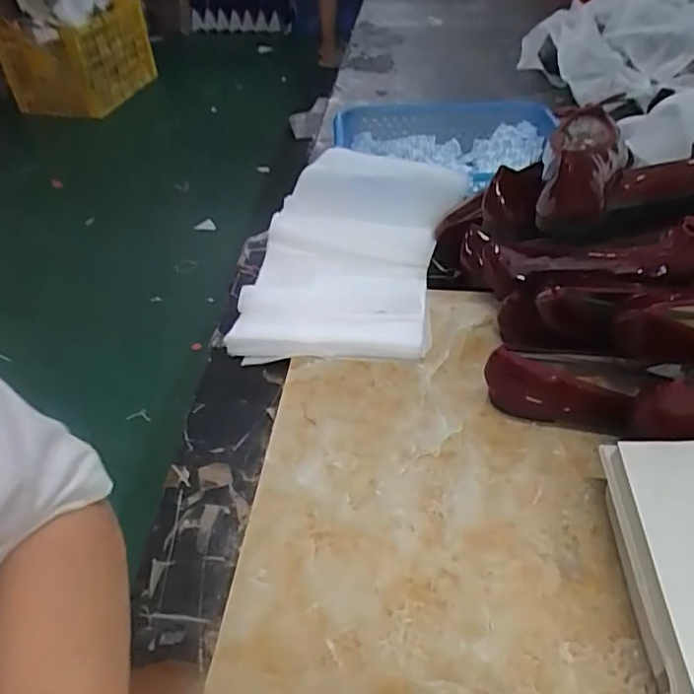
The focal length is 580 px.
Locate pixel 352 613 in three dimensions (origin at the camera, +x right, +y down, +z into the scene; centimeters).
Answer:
(0.4, 18.4, 39.9)

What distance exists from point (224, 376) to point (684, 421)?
1.346 feet

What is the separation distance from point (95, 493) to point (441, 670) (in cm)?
24.4

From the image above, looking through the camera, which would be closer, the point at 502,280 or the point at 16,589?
the point at 16,589

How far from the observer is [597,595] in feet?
1.320

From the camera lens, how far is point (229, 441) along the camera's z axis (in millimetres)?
529

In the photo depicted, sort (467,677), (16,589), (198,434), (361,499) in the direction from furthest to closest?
(198,434)
(361,499)
(467,677)
(16,589)

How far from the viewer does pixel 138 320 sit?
195.1cm

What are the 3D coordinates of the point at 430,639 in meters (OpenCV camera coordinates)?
(0.056, 0.196, 0.387)

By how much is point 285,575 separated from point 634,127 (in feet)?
2.294

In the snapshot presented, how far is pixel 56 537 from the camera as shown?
29.5cm

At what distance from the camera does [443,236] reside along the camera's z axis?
672 mm

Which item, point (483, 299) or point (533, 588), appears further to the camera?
point (483, 299)

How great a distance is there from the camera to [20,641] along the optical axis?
0.264 meters

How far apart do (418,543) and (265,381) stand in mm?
231

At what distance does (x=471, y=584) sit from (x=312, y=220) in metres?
0.472

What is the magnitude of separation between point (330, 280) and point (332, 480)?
0.273 metres

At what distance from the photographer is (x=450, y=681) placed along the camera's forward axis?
0.368 meters

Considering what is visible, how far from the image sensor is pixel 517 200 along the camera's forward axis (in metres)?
0.549

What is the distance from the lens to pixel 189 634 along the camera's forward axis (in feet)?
1.334

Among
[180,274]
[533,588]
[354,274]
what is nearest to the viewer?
[533,588]

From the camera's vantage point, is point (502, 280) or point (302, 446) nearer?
point (302, 446)

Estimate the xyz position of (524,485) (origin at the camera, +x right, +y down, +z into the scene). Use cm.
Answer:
(14.4, 11.2, 46.7)
